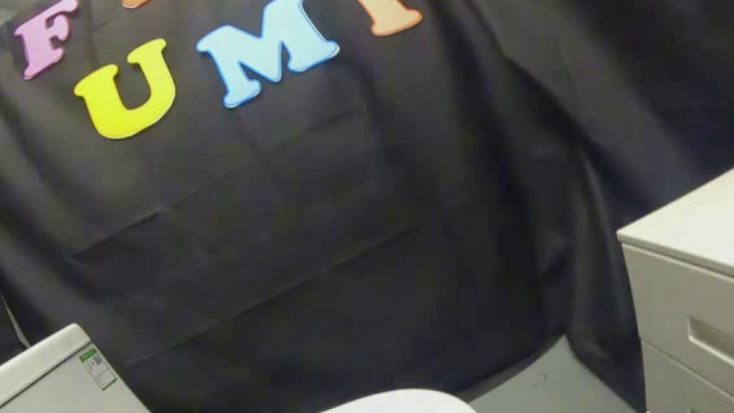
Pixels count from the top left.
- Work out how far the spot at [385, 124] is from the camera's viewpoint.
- 124 centimetres.
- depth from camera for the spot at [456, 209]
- 121 centimetres.
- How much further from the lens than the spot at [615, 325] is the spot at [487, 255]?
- 24 centimetres.
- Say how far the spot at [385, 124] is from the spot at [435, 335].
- 72 centimetres.
